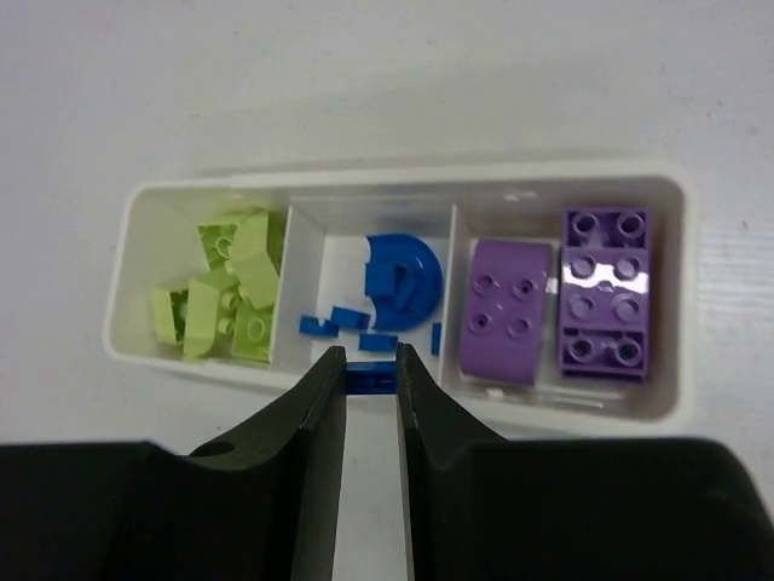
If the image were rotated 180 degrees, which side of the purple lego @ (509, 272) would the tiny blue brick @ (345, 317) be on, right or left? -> right
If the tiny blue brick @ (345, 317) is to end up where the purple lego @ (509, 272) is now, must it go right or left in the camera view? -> right
